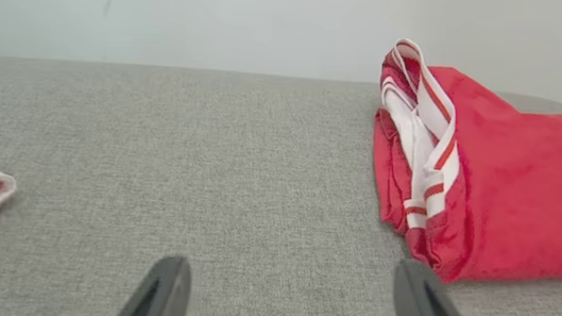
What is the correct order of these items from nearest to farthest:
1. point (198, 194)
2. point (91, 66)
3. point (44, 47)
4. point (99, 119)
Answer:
point (198, 194), point (99, 119), point (91, 66), point (44, 47)

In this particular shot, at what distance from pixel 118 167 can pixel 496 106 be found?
0.729 ft

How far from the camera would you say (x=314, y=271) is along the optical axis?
8.31 inches

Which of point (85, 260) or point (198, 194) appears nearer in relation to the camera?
point (85, 260)

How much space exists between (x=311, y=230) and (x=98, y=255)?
3.58 inches

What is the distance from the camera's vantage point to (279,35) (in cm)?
59.5

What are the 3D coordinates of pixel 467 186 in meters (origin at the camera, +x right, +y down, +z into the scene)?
(0.086, 0.013, 0.239)

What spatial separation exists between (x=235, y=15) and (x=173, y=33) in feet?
0.226

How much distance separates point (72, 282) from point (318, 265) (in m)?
0.096

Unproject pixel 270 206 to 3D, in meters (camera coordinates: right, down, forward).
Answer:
(-0.005, 0.023, 0.245)

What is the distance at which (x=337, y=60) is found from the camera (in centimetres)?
61.0

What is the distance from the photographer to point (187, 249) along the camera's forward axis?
214 millimetres

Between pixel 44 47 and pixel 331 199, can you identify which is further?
pixel 44 47

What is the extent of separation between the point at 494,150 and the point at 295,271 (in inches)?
5.17

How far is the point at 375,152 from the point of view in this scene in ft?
0.973

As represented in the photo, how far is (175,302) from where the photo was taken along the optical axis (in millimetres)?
97

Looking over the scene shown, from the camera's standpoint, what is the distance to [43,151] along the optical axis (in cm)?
26.7

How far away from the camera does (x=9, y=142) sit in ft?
0.897

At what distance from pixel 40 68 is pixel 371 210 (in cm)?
25.8

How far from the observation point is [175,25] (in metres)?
0.586

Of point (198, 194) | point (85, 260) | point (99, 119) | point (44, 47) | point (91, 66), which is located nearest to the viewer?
point (85, 260)

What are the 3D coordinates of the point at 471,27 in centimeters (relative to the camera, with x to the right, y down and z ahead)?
(21.0, -14.3, 59.9)

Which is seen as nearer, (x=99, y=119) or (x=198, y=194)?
(x=198, y=194)
